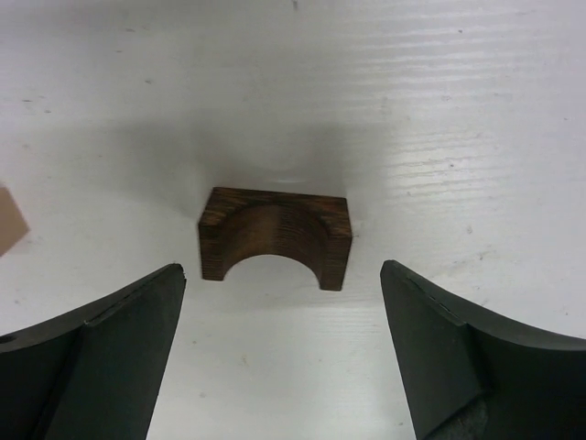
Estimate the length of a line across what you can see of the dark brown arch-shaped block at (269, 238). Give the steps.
Physical size ~ 5.8 cm
Edges: (199, 232), (350, 245)
Apparent size = sqrt((350 - 199)**2 + (245 - 232)**2) = 152 px
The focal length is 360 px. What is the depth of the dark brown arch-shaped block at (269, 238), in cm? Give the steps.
Depth = focal length * physical size / apparent size = 360 * 5.8 / 152 = 13.7 cm
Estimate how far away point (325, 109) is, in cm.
13.8
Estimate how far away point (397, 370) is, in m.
0.232
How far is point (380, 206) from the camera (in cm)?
16.2
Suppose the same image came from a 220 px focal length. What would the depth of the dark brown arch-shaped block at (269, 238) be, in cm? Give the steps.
Depth = focal length * physical size / apparent size = 220 * 5.8 / 152 = 8.4 cm
